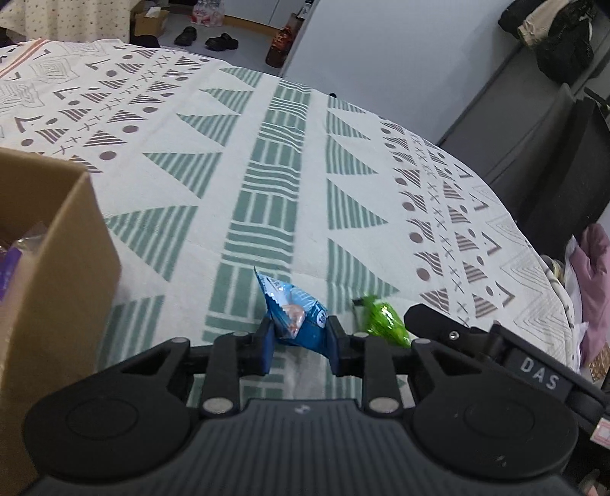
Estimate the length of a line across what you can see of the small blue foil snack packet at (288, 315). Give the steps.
True span: about 2.9 cm
Edge pixels: (278, 339), (300, 288)
Span in the image = sqrt((300 - 278)^2 + (339 - 288)^2) = 56 px
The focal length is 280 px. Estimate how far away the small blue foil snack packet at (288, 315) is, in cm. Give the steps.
Depth = focal length * true span / span in the image = 280 * 2.9 / 56 = 14.5 cm
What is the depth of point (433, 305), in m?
0.250
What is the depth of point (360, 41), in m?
0.996
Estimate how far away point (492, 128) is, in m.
0.991
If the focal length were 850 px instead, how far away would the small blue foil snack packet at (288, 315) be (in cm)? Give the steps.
Depth = focal length * true span / span in the image = 850 * 2.9 / 56 = 44.0 cm
